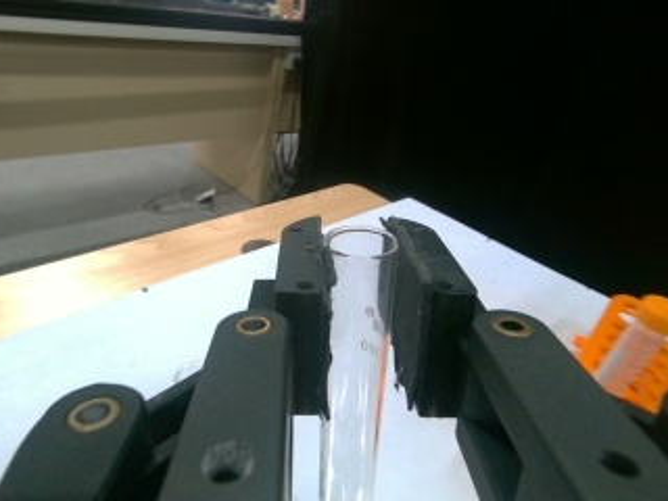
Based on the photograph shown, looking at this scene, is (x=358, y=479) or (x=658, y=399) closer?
(x=358, y=479)

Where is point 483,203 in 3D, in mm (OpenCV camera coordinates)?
(398, -126, 1237)

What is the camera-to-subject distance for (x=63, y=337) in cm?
31.2

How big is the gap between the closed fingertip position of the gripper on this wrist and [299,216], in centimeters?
47.2

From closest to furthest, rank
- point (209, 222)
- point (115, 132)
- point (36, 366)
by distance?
point (36, 366) < point (209, 222) < point (115, 132)

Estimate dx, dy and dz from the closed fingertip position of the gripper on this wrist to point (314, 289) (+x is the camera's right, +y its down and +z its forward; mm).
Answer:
(-7, 5, -30)

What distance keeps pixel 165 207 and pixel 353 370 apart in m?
1.875

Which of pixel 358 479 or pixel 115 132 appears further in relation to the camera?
pixel 115 132

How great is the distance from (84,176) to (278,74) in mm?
968

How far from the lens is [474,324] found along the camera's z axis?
0.075 m

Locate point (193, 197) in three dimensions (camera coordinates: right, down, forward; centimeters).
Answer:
(-61.3, -23.1, 193.9)

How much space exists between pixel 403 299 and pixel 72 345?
0.978 feet

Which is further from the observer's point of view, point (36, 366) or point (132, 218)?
point (132, 218)

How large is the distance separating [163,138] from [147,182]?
47.3 centimetres

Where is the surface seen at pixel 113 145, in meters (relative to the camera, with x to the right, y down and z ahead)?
(-0.728, -0.349, 1.454)

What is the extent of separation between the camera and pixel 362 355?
0.305 feet

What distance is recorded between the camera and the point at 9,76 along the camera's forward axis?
3.782ft

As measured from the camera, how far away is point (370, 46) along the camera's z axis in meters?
1.362

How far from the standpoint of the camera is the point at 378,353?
95 millimetres

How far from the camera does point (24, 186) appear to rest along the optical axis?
174.2cm

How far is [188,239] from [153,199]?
59.50 inches

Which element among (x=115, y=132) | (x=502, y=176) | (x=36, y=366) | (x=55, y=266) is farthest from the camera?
(x=115, y=132)

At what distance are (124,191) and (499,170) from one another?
1.479 metres

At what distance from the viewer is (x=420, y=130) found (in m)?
1.342

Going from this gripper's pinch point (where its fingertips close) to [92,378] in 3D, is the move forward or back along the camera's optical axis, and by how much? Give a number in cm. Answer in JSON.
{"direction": "forward", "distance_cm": 17.4}

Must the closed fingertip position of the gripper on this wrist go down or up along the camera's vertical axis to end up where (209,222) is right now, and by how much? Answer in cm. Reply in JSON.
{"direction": "up", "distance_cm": 3.5}

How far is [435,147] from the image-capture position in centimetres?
131.8
